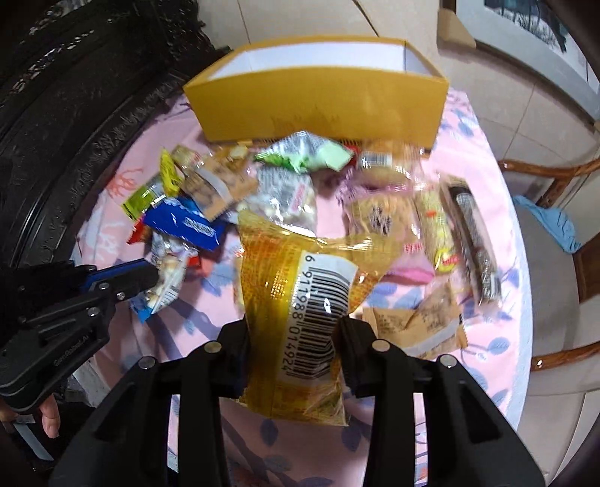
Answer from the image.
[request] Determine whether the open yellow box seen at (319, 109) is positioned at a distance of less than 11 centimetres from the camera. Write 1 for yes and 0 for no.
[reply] 0
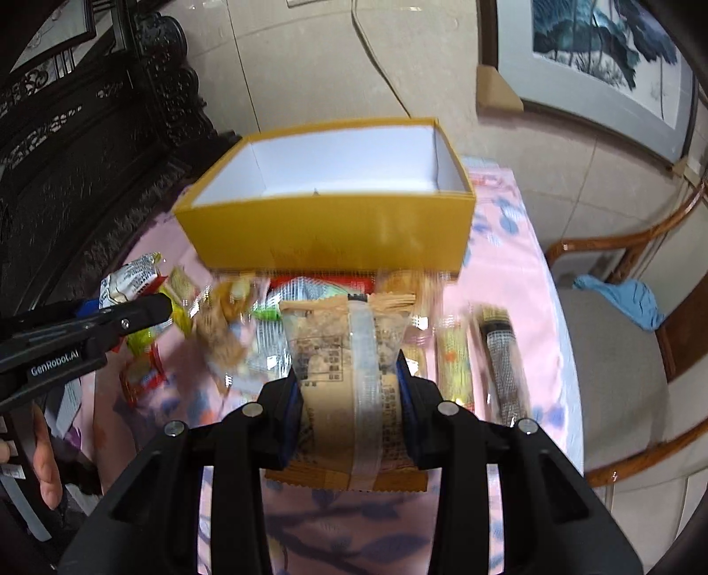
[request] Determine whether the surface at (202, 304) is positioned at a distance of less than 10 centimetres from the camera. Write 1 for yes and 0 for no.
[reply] 0
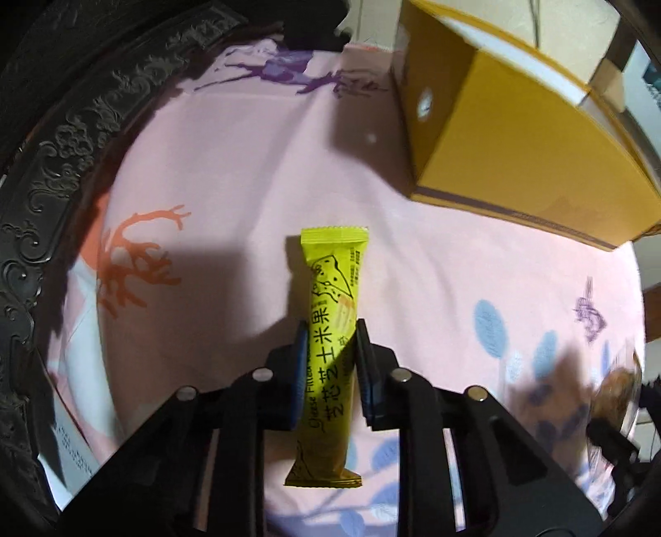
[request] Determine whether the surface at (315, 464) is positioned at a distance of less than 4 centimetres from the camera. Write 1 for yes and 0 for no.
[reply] 0
